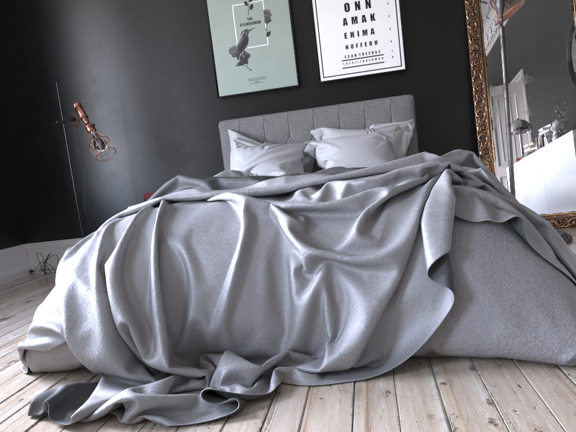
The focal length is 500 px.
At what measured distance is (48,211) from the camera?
205 inches

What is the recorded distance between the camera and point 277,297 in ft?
6.56

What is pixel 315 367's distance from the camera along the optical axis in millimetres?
1842

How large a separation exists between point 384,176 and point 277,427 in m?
1.12

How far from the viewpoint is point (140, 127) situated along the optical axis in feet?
16.2

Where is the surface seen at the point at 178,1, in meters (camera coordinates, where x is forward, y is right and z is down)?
(4.72, -1.03, -2.12)

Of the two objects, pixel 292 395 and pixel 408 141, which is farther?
pixel 408 141

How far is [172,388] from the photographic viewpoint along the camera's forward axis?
72.6 inches

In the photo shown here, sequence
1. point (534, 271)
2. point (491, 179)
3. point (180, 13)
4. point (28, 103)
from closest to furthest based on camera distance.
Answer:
1. point (534, 271)
2. point (491, 179)
3. point (180, 13)
4. point (28, 103)

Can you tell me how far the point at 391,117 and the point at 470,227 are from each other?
2668 mm

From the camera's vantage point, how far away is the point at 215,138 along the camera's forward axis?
4837 millimetres

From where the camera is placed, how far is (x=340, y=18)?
14.7 ft

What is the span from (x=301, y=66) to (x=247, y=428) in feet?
12.2

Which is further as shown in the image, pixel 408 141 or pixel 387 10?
pixel 387 10

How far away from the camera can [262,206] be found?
212 cm

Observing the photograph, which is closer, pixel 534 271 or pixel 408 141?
pixel 534 271

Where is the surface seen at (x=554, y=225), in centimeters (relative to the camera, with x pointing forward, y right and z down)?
(427, 228, -1)

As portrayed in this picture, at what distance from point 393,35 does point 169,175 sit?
2485 millimetres

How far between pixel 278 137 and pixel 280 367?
9.97ft

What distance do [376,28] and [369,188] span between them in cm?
282

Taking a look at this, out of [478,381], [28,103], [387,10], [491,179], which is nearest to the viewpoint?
[478,381]

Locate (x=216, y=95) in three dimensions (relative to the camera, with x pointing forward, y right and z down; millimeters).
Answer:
(4776, -681, -1251)

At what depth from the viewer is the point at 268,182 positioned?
2524mm
